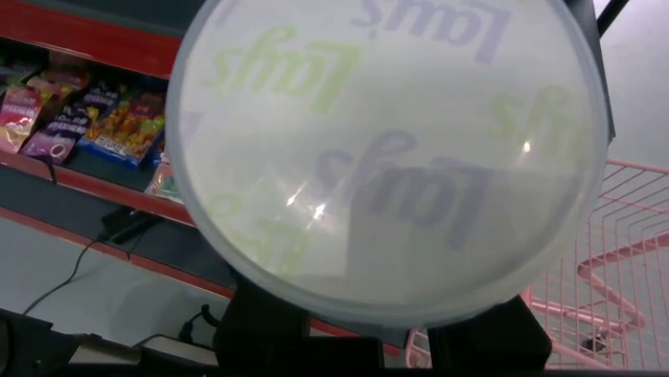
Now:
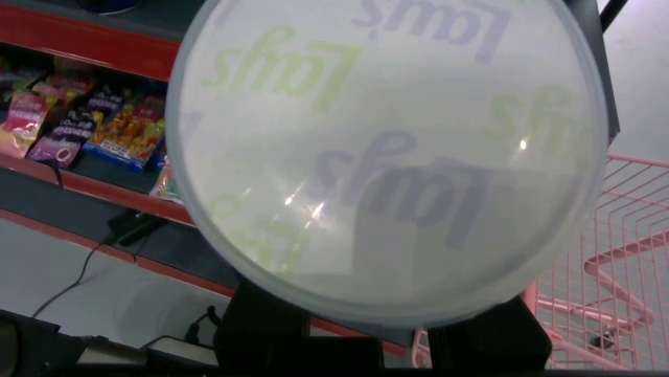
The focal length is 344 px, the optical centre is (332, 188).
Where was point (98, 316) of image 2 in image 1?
[91, 314]
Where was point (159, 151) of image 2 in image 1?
[155, 148]
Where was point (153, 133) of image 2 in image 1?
[149, 130]
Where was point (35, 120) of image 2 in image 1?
[28, 116]
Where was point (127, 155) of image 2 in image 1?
[122, 152]
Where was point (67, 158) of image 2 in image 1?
[61, 154]
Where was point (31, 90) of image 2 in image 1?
[26, 85]
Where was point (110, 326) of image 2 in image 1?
[103, 324]
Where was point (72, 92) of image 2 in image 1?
[67, 88]
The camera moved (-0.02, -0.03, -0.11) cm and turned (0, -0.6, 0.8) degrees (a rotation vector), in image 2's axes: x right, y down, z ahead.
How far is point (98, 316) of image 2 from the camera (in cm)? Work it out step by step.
In image 1: (91, 314)
Lens distortion: small
Without the rotation = (91, 314) rotated by (0, 0.6, -0.8) degrees = (98, 316)
Disparity in x = 98 - 98 = 0 px, too small to triangulate
Estimated depth: about 108.3 cm
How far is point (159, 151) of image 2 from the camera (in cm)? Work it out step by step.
In image 1: (155, 148)
Lens distortion: small
Without the rotation = (155, 148) rotated by (0, 0.6, -0.8) degrees = (159, 151)
Disparity in x = 159 - 159 = 0 px, too small to triangulate
Estimated depth: about 76.0 cm
